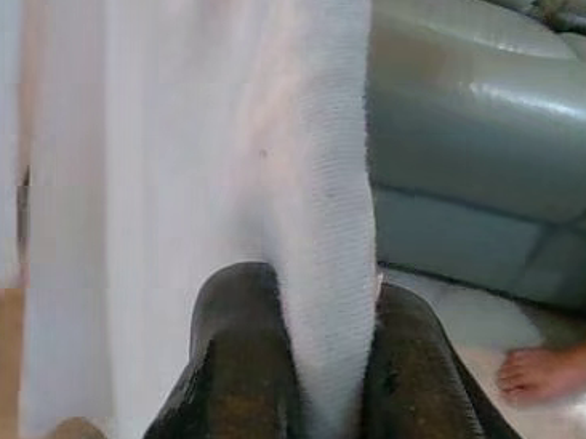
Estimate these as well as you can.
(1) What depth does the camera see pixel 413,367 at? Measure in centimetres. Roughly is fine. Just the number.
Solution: 6
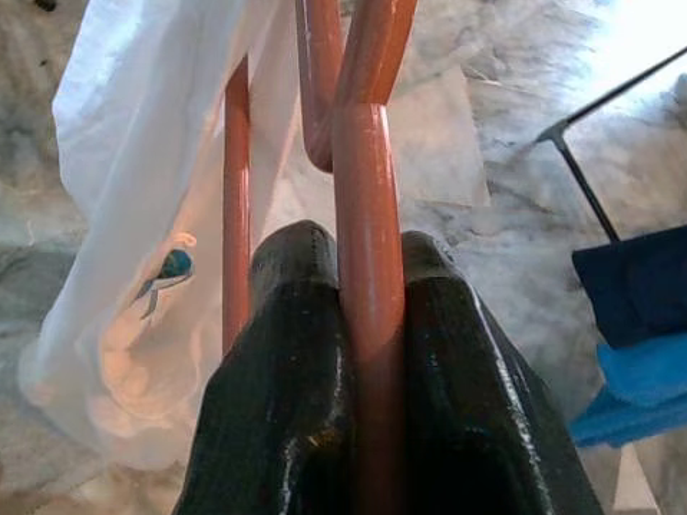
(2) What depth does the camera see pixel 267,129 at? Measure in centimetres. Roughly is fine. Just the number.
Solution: 16
